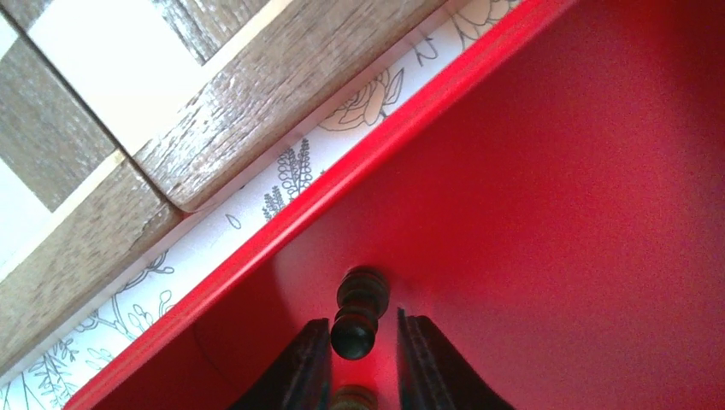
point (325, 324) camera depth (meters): 0.088
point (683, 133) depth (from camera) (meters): 0.089
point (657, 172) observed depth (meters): 0.092
